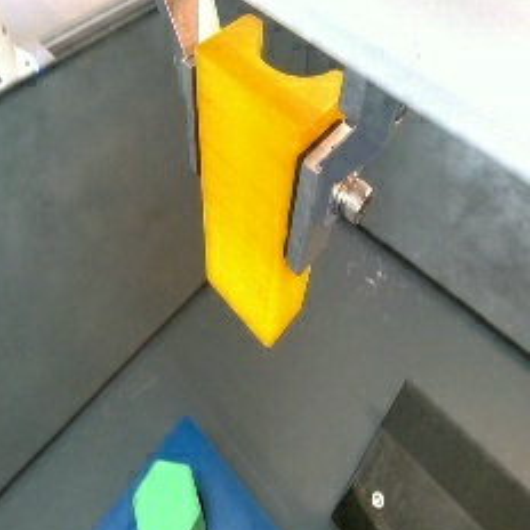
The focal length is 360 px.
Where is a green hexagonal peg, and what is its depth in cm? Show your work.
Pixel: (167, 508)
Opposite edges: (135, 517), (200, 505)
Size in pixels = sqrt((200 - 135)^2 + (517 - 505)^2) = 66 px
Actual size ≈ 3.8 cm
Distance from the camera = focal length * actual size / size in pixels = 360 * 3.8 / 66 = 20.7 cm
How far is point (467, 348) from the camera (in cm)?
36.5
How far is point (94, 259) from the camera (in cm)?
34.1
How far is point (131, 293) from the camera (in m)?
0.360
